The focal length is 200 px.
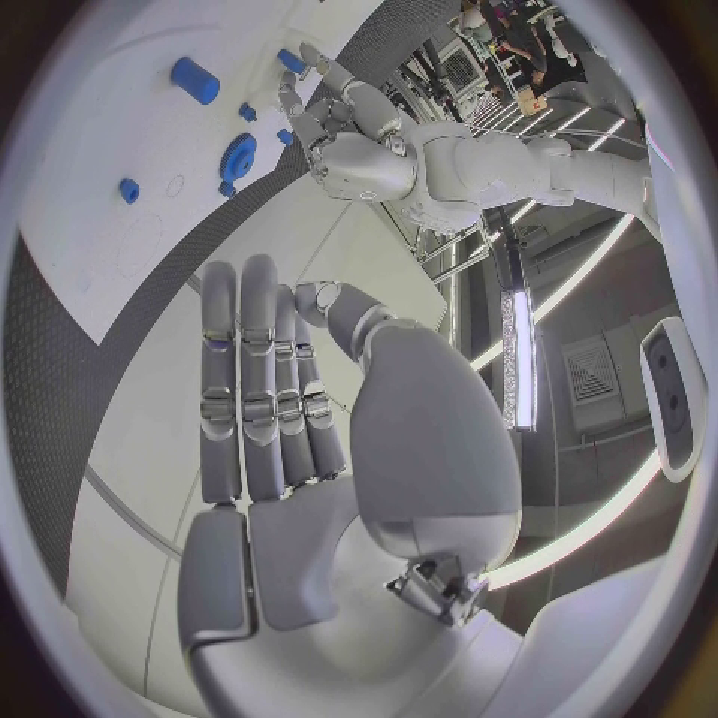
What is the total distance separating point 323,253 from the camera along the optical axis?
1.29m

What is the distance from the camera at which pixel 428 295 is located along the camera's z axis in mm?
1755

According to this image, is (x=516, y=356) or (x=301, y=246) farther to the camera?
(x=301, y=246)

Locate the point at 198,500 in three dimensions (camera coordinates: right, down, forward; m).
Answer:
(-1.042, 0.764, 0.986)

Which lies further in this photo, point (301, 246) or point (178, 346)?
point (301, 246)

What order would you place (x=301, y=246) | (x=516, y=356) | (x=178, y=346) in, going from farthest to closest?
(x=301, y=246), (x=178, y=346), (x=516, y=356)

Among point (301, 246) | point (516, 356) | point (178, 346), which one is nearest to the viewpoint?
point (516, 356)

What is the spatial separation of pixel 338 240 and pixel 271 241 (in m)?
0.49

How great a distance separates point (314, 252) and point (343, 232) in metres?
0.27

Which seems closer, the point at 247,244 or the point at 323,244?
the point at 247,244

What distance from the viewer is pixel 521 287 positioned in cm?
51.2

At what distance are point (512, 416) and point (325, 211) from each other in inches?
55.74

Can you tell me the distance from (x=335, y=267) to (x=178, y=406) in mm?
1231

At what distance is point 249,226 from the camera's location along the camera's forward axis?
3.237 ft

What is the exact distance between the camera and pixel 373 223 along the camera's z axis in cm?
148.5

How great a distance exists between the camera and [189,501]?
940mm

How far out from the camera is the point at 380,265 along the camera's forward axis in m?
1.52

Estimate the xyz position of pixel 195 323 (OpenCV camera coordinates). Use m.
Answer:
(-0.870, -0.156, 0.904)

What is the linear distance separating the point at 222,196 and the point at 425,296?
1756 mm

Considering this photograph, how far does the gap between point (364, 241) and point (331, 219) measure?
0.30 meters

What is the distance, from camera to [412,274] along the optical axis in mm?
1659

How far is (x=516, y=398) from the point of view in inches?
19.85

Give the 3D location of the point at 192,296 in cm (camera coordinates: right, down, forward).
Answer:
(-87.5, -27.1, 87.1)
